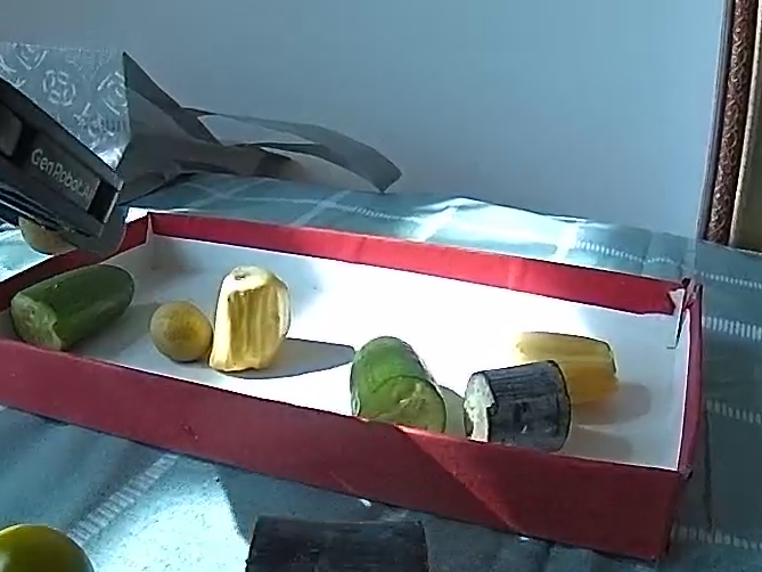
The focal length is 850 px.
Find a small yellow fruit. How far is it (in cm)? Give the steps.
Pixel: (254, 304)
Endpoints: (245, 369), (258, 268)
Apparent span = sqrt((258 - 245)^2 + (369 - 268)^2) = 102 px
Real span ≈ 4.5 cm
Distance = focal length * real span / apparent span = 850 * 4.5 / 102 = 37.5 cm
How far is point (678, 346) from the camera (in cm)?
38.4
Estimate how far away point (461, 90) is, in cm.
76.8
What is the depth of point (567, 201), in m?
0.773
